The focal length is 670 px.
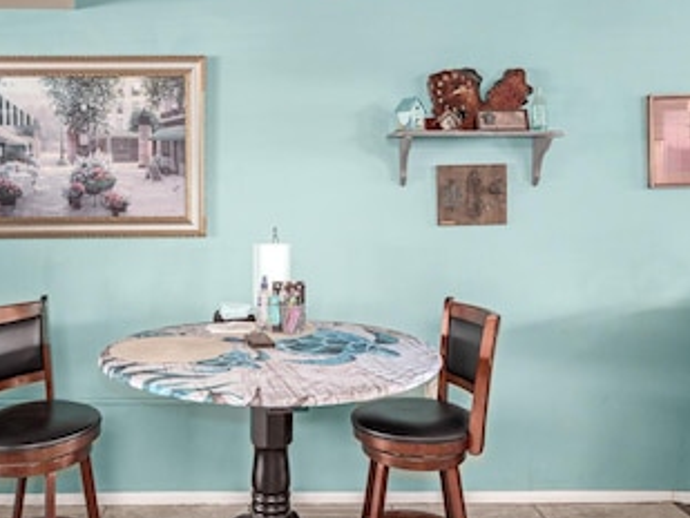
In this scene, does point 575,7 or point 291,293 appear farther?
point 575,7

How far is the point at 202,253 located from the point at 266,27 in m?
1.06

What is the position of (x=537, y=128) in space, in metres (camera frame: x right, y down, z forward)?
(0.82, -0.57, 2.96)

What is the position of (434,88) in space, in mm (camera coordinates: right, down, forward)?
(382, -758, 2957)

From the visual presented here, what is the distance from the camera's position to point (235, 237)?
3018mm

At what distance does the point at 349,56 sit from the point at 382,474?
1.78 metres

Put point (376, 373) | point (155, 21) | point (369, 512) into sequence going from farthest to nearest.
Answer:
point (155, 21) > point (369, 512) > point (376, 373)

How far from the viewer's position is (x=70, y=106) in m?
2.87

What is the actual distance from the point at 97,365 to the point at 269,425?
1119mm

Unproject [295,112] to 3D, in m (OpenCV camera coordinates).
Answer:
(-0.23, -0.67, 3.00)

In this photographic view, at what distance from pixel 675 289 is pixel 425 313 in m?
1.14

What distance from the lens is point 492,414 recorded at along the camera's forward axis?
320 cm

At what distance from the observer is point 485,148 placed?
309 cm

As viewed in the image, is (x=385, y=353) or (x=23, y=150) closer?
(x=385, y=353)

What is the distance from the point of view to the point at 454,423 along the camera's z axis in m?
2.30

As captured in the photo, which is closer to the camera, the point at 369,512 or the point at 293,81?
the point at 369,512

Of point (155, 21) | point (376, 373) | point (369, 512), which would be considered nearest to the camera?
point (376, 373)

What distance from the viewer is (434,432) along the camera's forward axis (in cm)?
222

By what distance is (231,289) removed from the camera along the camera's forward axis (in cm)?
303

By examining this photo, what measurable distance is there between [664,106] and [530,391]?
143 centimetres

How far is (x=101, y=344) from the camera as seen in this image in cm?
298

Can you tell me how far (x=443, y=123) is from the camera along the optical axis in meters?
2.89

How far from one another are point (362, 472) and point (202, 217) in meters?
1.36
